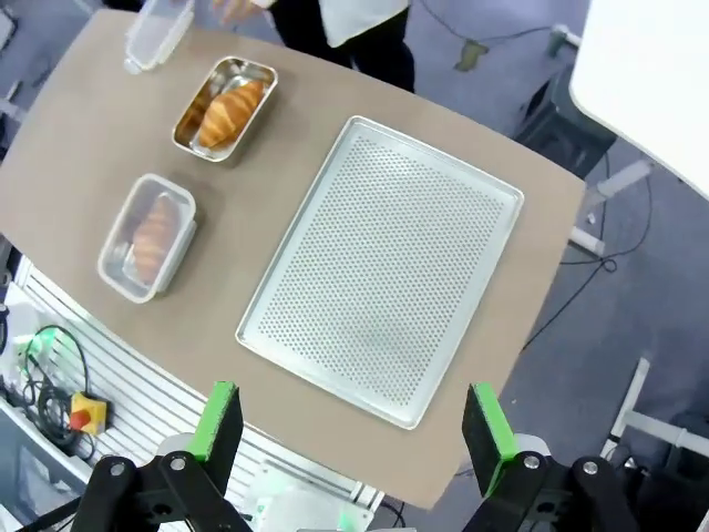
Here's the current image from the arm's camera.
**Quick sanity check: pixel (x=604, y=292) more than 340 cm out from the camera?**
No

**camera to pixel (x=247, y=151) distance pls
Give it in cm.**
Approx. 63.8 cm

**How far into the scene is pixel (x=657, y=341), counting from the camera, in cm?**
Approx. 140.2 cm

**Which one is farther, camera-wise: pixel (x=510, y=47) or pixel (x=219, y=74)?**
Pixel (x=510, y=47)

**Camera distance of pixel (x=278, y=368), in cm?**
Approx. 59.8 cm

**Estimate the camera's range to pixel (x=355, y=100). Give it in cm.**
Approx. 63.6 cm

